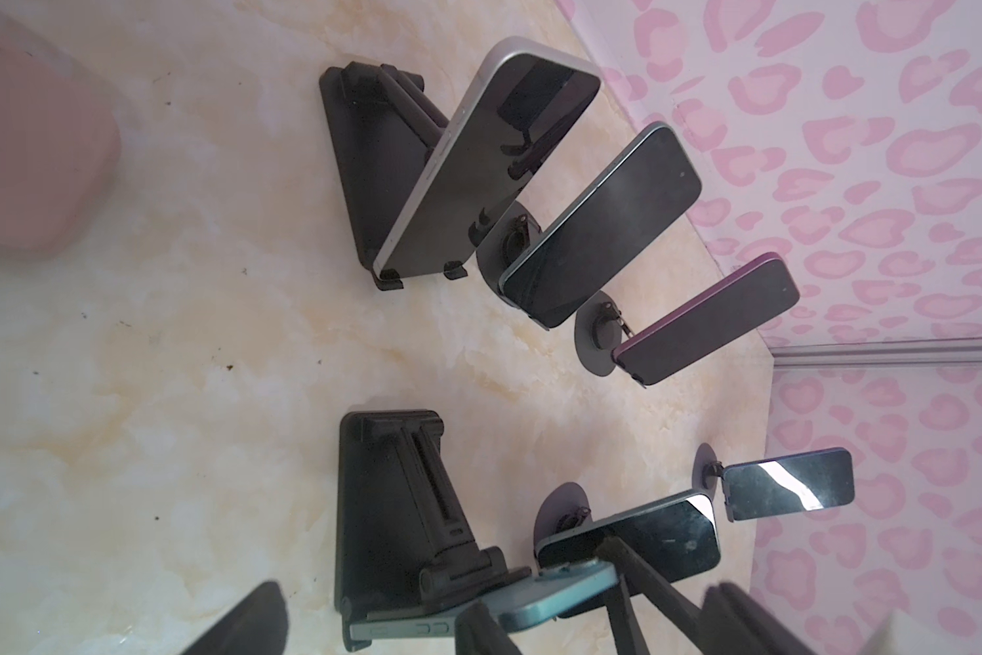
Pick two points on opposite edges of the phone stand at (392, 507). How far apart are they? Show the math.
Physical size ≈ 11.6 cm
Edge pixels: (351, 412), (438, 610)
Size in pixels = √((438 − 351)² + (610 − 412)²) = 216 px
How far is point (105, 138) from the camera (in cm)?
17.8
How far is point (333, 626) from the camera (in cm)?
26.2
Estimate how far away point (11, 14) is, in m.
0.181
